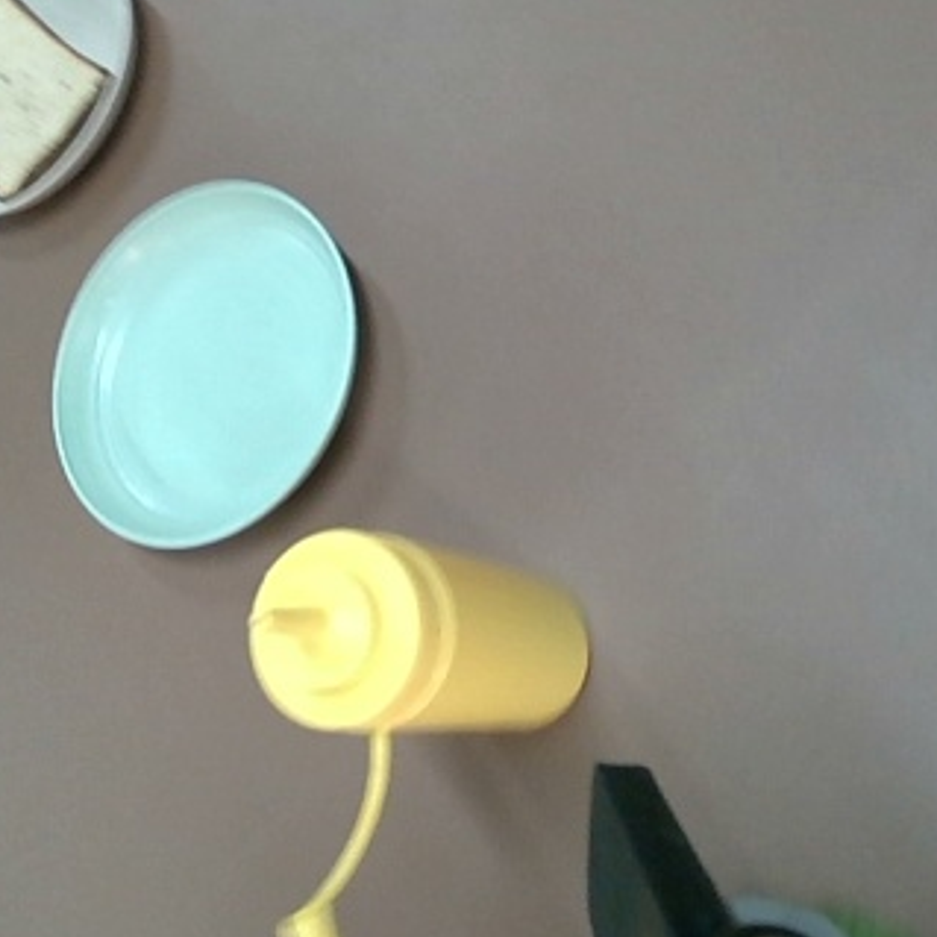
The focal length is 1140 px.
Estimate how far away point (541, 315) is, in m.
0.529
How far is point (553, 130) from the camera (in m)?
0.552
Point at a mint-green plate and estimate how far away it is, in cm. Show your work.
Location: (207, 342)
Edges: (145, 545), (264, 186)
Size in pixels = √((264 − 145)² + (545 − 186)²) = 378 px
True size ≈ 20.0 cm
Distance from the camera = focal length × true size ÷ size in pixels = 1140 × 20.0 ÷ 378 = 60.3 cm
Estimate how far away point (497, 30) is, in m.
0.586
